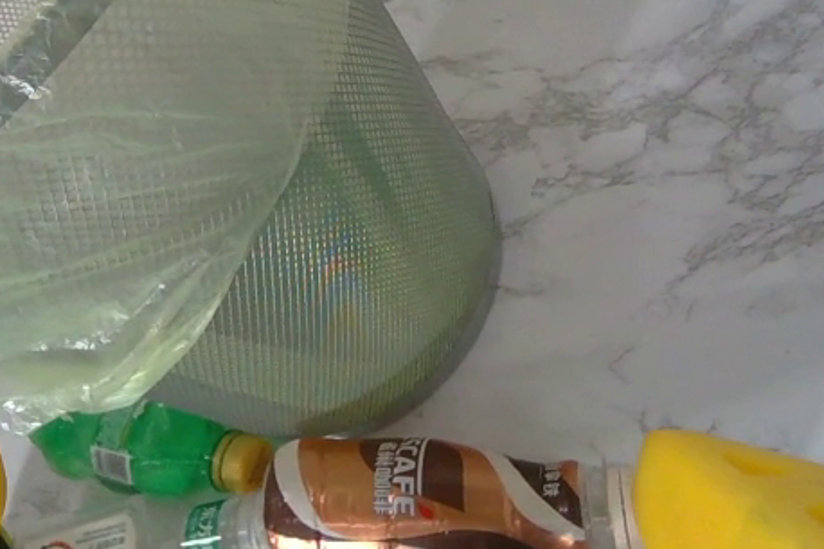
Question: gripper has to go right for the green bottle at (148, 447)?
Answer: Nope

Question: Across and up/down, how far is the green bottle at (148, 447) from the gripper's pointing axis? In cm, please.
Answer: It's 9.2 centimeters left and 21.2 centimeters down in the gripper's frame.

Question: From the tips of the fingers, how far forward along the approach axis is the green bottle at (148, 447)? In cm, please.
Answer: 21.8 centimeters in the pointing direction.

